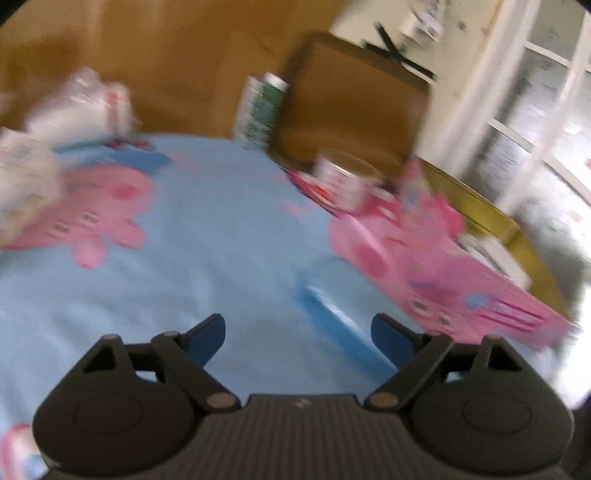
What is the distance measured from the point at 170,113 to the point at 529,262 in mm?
747

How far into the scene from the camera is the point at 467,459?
3.3cm

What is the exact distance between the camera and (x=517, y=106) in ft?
1.533

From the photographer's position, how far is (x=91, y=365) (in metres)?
0.067

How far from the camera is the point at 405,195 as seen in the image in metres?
0.432

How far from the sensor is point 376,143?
57.8 cm

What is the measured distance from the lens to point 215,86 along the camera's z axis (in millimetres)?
405

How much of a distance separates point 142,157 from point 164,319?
24.7 cm

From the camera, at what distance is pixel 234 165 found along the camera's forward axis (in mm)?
363

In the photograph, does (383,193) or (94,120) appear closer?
(94,120)

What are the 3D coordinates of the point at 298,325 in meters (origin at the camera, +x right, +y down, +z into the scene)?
(-0.003, 0.056, 0.205)

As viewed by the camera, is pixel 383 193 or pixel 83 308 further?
pixel 383 193

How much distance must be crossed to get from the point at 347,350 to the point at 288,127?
435 mm

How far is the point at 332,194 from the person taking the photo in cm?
35.2

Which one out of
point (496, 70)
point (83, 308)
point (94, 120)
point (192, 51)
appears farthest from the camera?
point (496, 70)

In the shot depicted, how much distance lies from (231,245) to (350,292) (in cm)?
11.4

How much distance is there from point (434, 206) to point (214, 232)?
0.823 ft

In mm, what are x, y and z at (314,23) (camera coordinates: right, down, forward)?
(20, -407, 365)

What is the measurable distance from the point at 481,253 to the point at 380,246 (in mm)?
212

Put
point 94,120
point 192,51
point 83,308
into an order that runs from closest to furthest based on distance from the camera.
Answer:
point 83,308 < point 94,120 < point 192,51

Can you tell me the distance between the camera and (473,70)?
51.4cm

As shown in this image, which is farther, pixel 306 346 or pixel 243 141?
pixel 243 141

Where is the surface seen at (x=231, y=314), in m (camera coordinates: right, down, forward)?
(-0.052, 0.045, 0.191)
